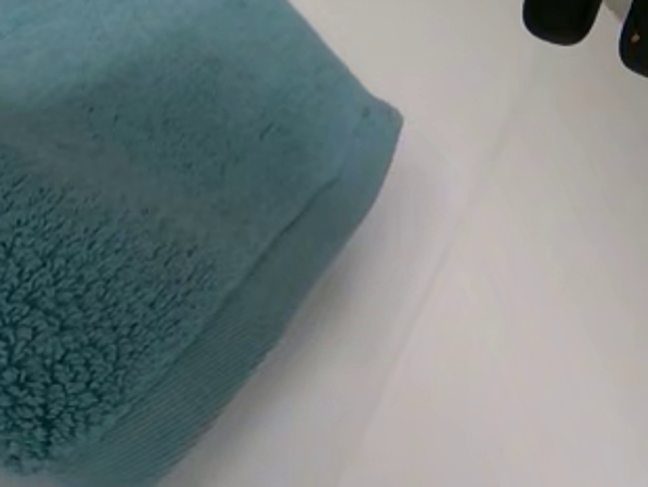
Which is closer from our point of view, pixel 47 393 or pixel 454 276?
pixel 47 393

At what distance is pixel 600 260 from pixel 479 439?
15.7cm

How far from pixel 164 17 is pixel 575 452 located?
214mm

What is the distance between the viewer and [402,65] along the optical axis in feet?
1.14

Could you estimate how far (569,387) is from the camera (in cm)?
32.6

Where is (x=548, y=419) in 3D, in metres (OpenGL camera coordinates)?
(0.083, -0.065, -0.306)

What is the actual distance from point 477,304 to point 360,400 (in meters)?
0.08

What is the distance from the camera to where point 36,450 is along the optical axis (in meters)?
0.16

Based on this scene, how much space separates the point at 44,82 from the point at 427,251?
5.94 inches

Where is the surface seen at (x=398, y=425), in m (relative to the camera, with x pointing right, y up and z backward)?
(0.022, -0.054, -0.249)

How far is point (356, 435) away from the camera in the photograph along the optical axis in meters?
0.24

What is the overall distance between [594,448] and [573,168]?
0.16 meters

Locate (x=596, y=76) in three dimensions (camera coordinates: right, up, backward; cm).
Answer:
(17.1, 10.5, -50.9)

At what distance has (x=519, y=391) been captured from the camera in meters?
0.30

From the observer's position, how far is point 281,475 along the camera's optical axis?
0.21m

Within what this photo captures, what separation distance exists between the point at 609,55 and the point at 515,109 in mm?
186

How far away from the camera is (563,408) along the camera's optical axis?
0.32 m

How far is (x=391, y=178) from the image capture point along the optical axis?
305mm

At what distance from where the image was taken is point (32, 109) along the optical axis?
0.19m
